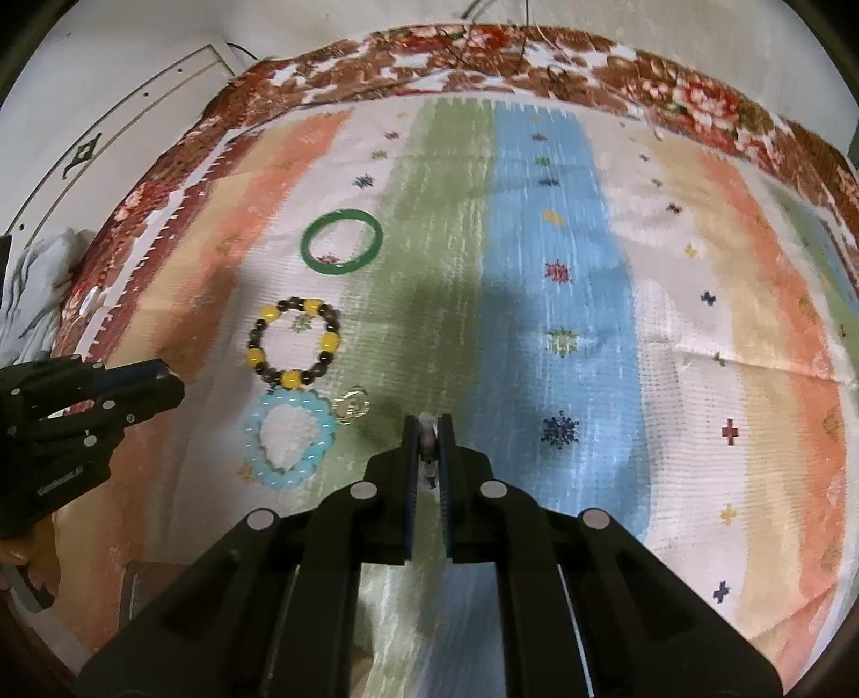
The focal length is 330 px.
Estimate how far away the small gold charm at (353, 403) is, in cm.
21.7
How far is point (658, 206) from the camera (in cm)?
26.0
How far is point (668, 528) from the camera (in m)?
0.137
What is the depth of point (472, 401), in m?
0.196
